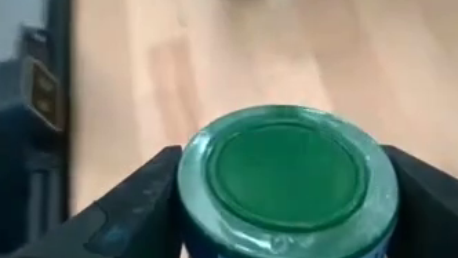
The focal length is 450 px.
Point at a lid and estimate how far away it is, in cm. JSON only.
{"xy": [287, 175], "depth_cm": 8.7}
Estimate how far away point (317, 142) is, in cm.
9.4
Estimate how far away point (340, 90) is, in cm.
33.2
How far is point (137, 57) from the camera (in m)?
0.37
